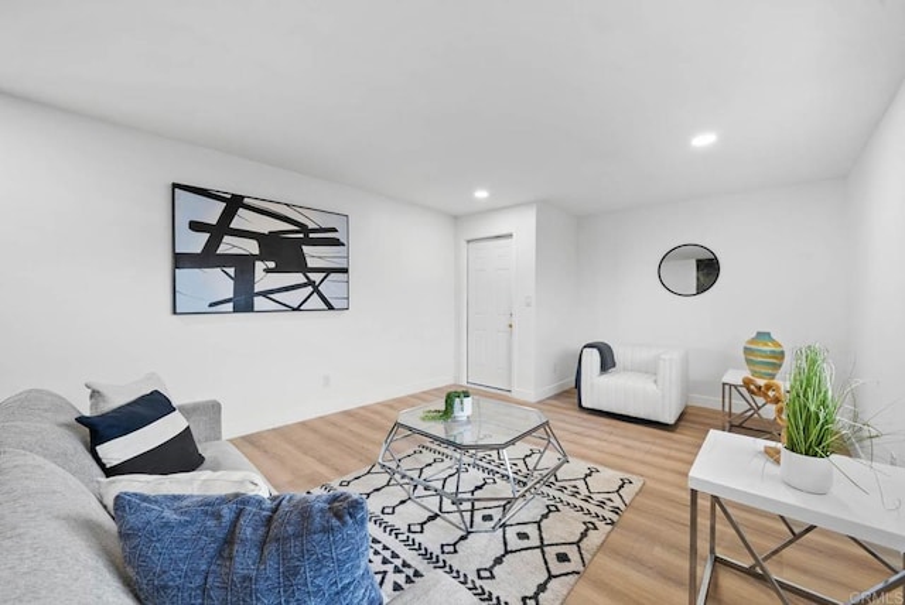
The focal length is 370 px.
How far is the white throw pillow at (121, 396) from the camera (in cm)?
151.7
